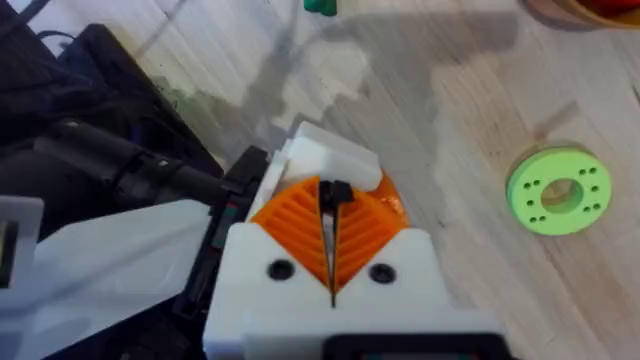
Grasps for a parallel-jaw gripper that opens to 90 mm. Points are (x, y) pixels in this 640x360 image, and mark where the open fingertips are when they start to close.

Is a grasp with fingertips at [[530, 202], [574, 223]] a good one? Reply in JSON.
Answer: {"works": false, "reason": "finger_hits_object"}

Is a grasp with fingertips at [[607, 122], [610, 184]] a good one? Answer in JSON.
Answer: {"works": false, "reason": "finger_hits_object"}

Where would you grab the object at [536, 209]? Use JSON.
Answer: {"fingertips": [[510, 225], [554, 187]]}

